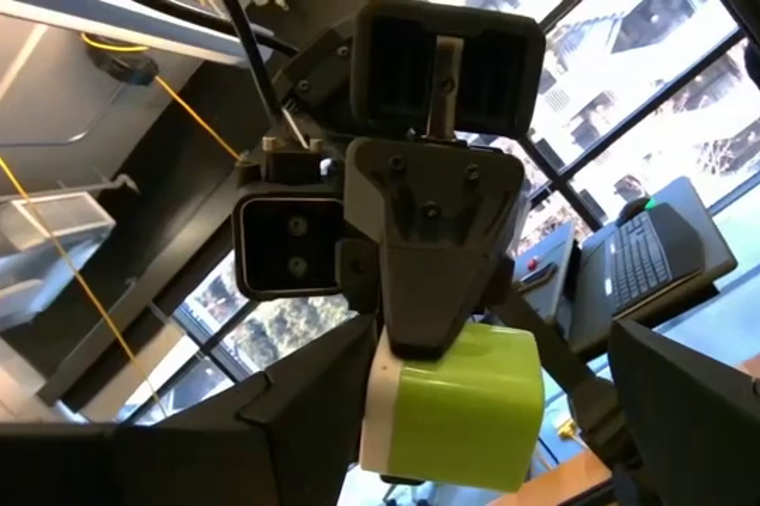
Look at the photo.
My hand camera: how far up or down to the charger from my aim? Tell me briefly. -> Moving 0.6 centimetres down aligns it.
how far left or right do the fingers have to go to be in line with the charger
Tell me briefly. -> Around 0.9 centimetres to the left.
